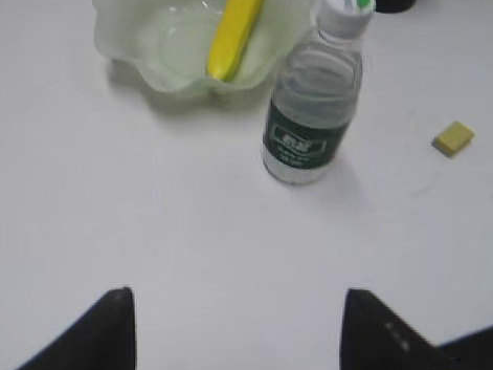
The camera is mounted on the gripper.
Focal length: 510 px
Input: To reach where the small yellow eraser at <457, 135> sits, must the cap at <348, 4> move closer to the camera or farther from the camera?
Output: Farther.
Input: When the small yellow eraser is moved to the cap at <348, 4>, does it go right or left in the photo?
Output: Left.
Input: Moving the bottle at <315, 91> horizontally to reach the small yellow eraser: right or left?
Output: Right.
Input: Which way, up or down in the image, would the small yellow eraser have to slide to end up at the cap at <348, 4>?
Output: Up.
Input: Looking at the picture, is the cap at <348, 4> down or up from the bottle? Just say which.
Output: Up.
